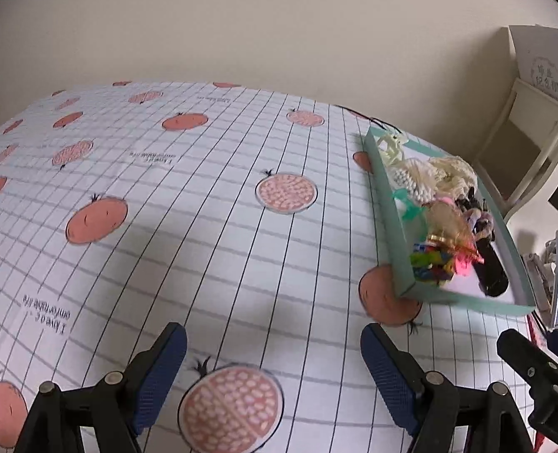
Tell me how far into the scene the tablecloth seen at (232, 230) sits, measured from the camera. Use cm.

It's 22 centimetres away.

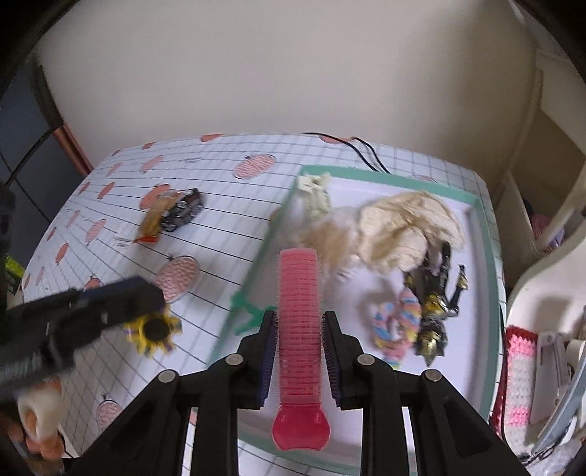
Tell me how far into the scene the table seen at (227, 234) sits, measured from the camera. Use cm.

It's 27 centimetres away.

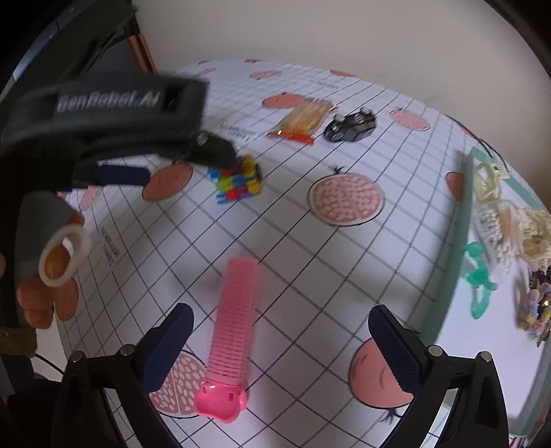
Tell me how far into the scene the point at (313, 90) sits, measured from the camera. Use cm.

It's 30 centimetres away.

